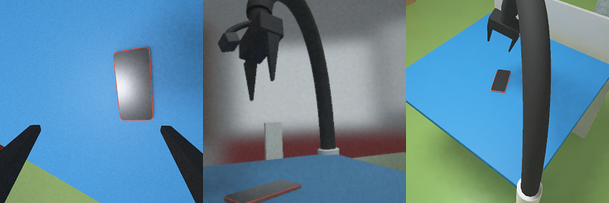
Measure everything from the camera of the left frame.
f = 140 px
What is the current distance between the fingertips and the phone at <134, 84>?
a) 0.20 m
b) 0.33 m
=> a
